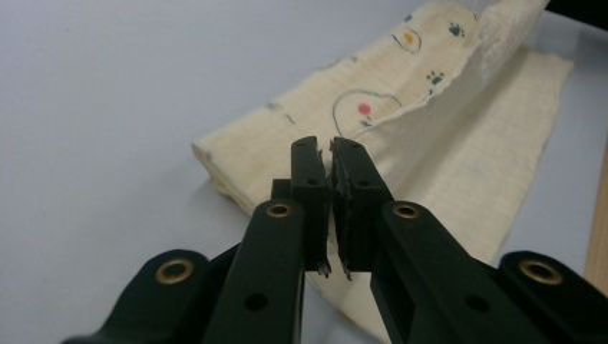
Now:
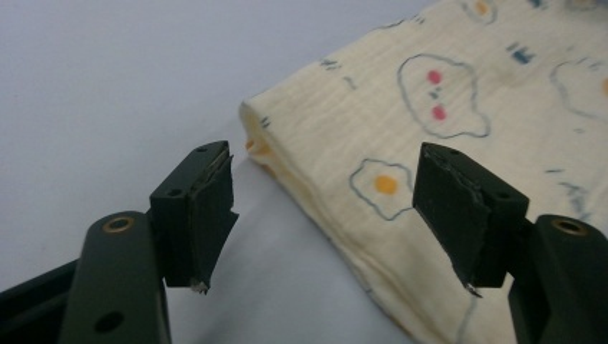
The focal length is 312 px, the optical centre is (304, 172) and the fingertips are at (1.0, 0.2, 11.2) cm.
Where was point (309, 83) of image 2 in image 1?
[251, 123]
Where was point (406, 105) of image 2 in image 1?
[338, 133]
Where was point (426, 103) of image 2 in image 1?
[355, 130]
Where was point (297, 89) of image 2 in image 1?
[239, 128]
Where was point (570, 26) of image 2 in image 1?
[480, 50]
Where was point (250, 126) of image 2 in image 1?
[203, 162]
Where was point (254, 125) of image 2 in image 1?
[204, 160]
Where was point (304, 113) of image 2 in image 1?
[246, 146]
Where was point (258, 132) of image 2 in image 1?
[208, 166]
